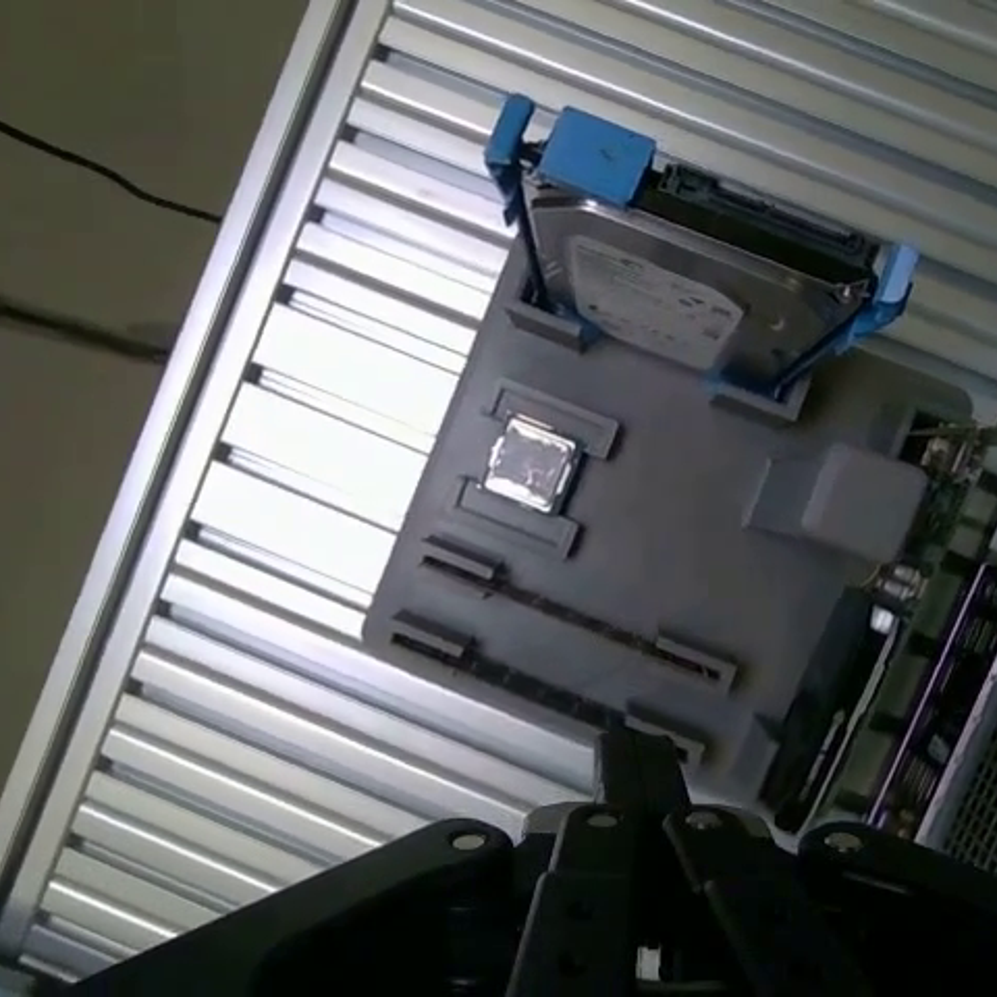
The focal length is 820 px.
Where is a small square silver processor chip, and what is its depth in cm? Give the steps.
Pixel: (530, 462)
Opposite edges: (493, 449), (570, 481)
Size in pixels = sqrt((570 - 493)^2 + (481 - 449)^2) = 83 px
Physical size: about 3.6 cm
Depth = focal length * physical size / size in pixels = 820 * 3.6 / 83 = 35.6 cm
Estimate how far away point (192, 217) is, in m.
1.162
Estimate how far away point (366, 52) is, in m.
0.374
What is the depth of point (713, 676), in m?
0.350
